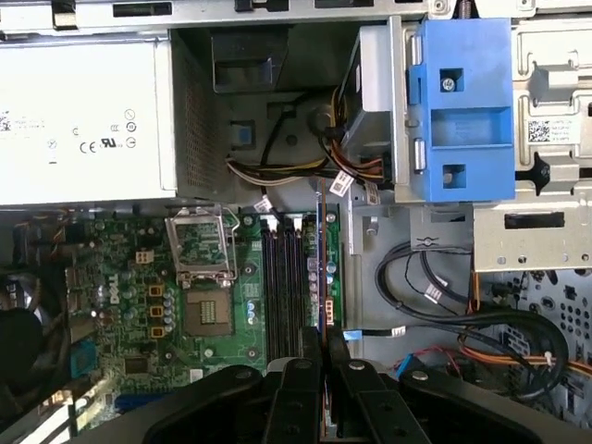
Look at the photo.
(1) What's the distance to the green motherboard seen at column 121, row 306 from the camera position? Answer in a sentence.
Solution: From the lens, the green motherboard seen at column 121, row 306 is about 32.6 cm away.
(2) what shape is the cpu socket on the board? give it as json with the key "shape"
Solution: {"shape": "square"}
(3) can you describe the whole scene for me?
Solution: this is a look down into an open desktop computer case, with the internal parts and lots of cables showing. a big silver box sits at the top left, a circuit board is below it, and a blue plastic piece is at the upper right. the dark gripper reaches in from the bottom.
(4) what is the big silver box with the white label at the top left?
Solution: it's the computer's power supply.
(5) How far is the blue bracket seen at column 462, row 110 from where the picture was taken? Answer in a sentence.
Solution: The blue bracket seen at column 462, row 110 appears at a camera distance of 16.6 cm.
